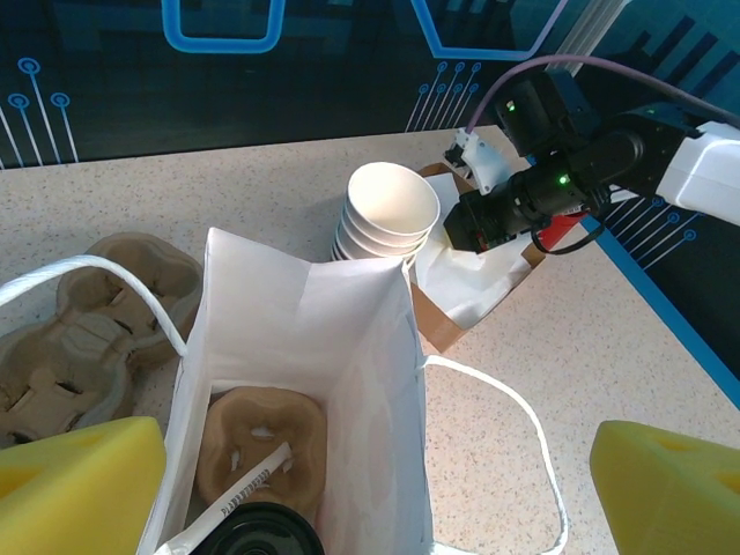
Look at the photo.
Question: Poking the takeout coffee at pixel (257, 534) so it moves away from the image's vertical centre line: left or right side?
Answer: right

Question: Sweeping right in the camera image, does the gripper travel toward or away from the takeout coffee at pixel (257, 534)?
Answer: away from

